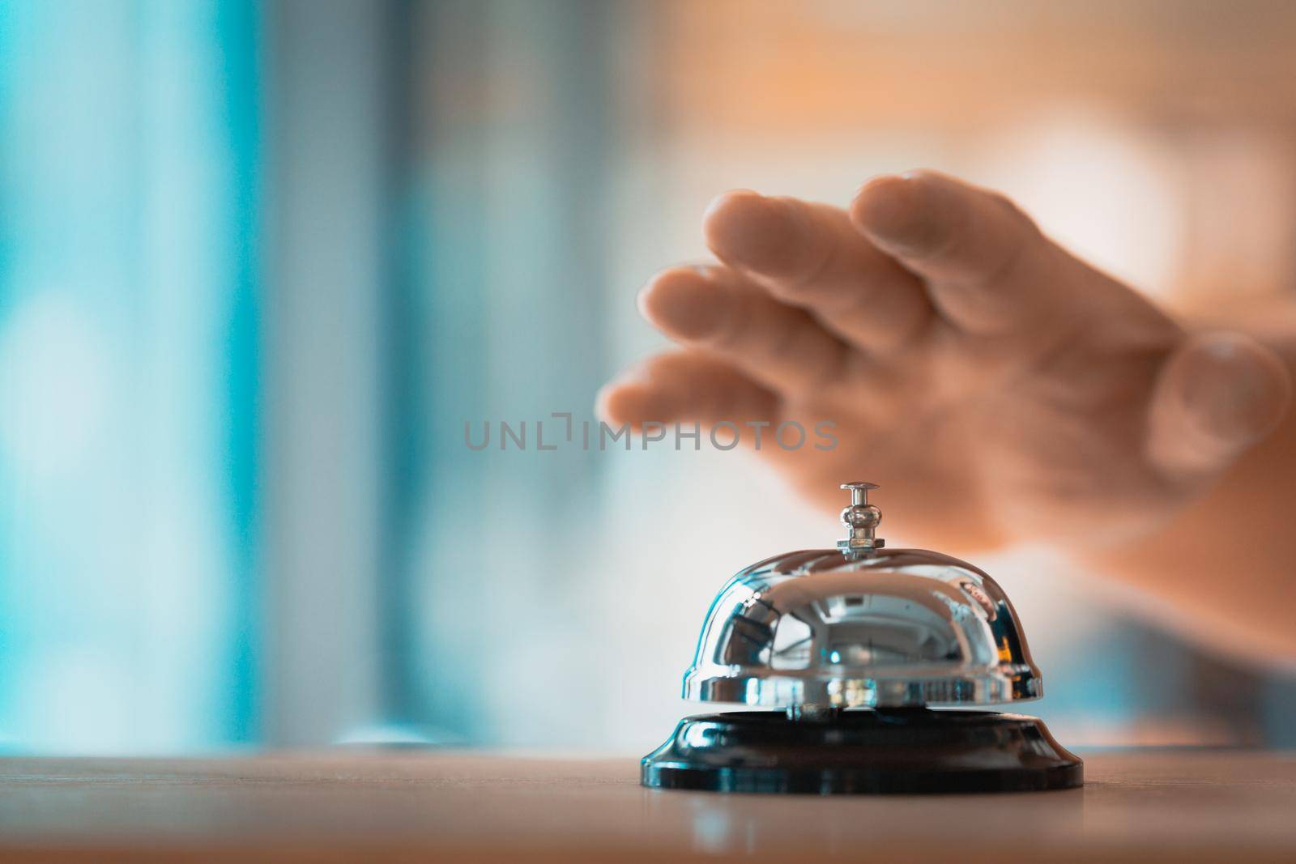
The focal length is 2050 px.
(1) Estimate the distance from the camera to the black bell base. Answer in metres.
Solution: 0.386
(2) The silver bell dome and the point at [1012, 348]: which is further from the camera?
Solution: point at [1012, 348]
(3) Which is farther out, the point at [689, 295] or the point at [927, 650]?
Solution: point at [689, 295]
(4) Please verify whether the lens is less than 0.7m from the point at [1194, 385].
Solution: Yes
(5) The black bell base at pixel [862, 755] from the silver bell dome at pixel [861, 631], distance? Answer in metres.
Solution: 0.027
